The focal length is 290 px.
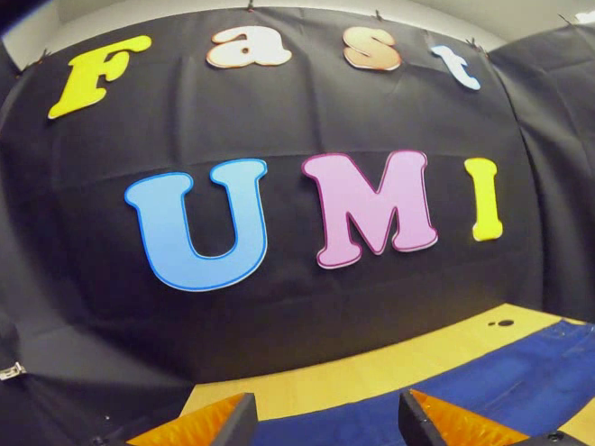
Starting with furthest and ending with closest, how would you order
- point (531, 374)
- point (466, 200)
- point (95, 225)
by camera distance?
point (466, 200) → point (95, 225) → point (531, 374)

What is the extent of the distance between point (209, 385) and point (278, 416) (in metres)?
0.29

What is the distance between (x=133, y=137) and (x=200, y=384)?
0.76 m

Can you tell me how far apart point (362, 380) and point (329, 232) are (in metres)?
0.43

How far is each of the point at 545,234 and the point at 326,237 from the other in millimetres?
903

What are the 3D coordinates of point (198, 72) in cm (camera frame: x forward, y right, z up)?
(63.9, -26.7, 46.1)

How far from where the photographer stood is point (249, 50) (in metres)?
0.67

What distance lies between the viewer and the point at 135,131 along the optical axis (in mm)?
607

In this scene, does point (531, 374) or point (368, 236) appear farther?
point (368, 236)

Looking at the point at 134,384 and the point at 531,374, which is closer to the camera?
the point at 531,374

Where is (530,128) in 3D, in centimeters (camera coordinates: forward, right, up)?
(82.0, 89.9, 48.5)

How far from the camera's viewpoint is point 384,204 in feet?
2.36

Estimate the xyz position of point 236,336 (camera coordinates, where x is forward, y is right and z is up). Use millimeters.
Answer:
(672, -162, -322)

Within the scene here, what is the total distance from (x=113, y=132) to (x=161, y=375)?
2.441ft

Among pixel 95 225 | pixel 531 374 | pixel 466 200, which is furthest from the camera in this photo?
pixel 466 200

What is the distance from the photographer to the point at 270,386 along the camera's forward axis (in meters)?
0.64

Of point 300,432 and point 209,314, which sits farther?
point 209,314

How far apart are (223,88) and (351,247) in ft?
1.86

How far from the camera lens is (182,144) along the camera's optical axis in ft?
2.06

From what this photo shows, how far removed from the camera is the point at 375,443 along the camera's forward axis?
1.159ft

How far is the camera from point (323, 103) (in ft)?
2.29

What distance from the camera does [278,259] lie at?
0.68m

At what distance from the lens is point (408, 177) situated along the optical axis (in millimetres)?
733
